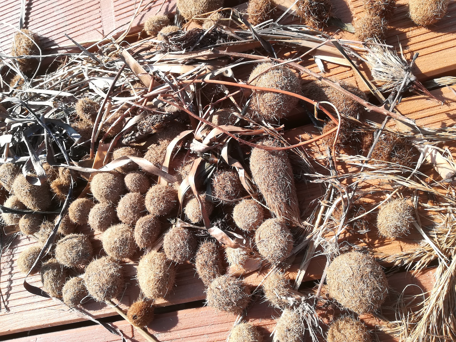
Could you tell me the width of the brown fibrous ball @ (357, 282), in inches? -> 2.2 inches.
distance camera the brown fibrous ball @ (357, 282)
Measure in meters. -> 0.296 meters.
